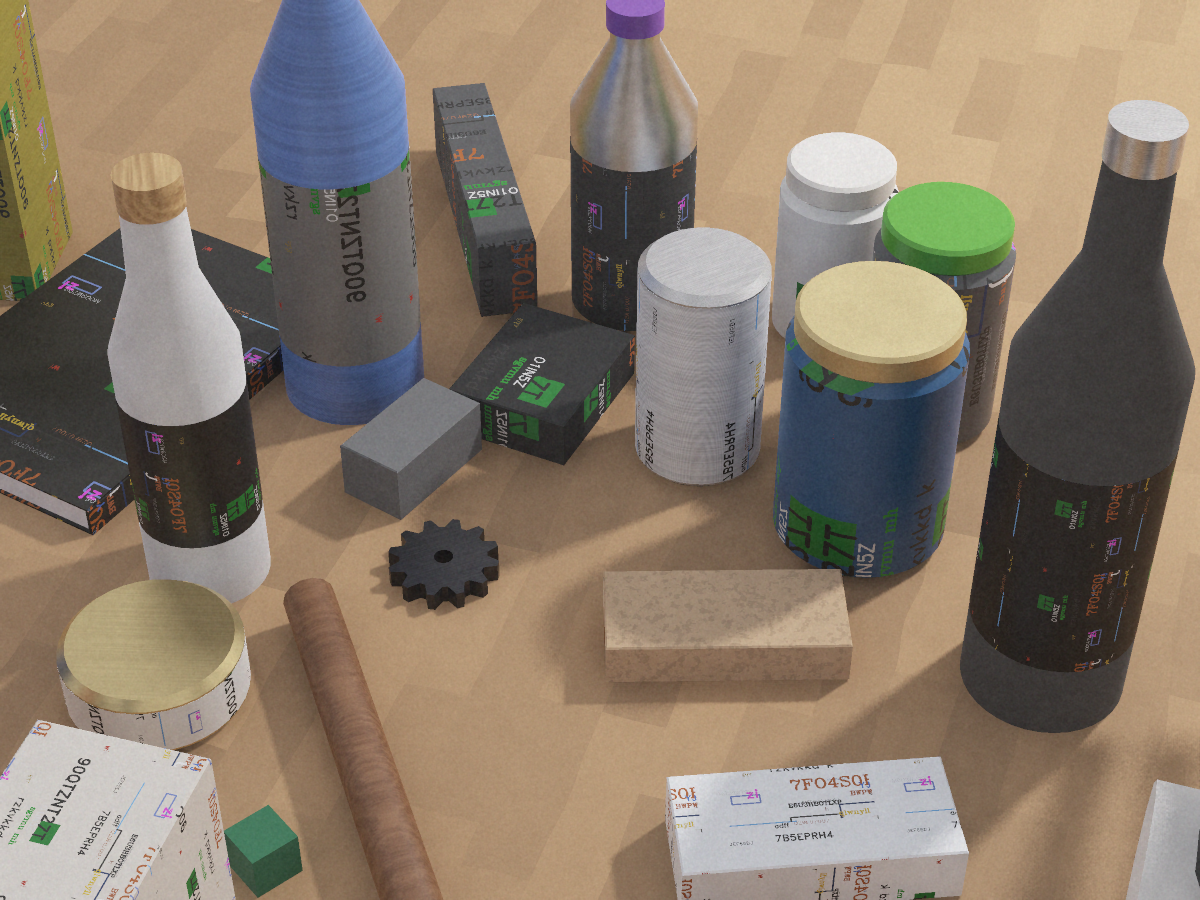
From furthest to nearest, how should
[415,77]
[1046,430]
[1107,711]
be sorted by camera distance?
[415,77]
[1107,711]
[1046,430]

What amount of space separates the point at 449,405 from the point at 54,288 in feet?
0.864

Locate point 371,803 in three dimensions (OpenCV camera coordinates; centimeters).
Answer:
(-9.8, 15.1, 90.8)

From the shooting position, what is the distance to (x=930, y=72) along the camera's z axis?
1.423m

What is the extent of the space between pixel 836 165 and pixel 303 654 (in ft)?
1.275

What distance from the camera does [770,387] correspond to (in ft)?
3.821

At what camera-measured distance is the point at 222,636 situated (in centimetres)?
96.9

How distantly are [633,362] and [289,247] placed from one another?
8.09 inches

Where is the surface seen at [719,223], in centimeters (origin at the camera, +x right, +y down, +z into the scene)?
(7.2, -13.7, 128.6)

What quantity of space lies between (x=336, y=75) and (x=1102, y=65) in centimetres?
62.8

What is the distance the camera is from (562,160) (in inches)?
52.73

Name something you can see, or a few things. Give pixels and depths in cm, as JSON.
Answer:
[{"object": "block", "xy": [411, 448], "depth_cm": 107.4}, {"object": "can", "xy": [701, 355], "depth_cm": 104.1}]

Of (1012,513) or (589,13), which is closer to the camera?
(1012,513)

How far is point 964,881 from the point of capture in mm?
907

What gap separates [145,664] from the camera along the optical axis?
0.956m

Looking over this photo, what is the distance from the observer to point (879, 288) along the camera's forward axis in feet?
3.283

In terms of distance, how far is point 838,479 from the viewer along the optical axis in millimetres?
1005

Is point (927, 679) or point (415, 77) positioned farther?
point (415, 77)
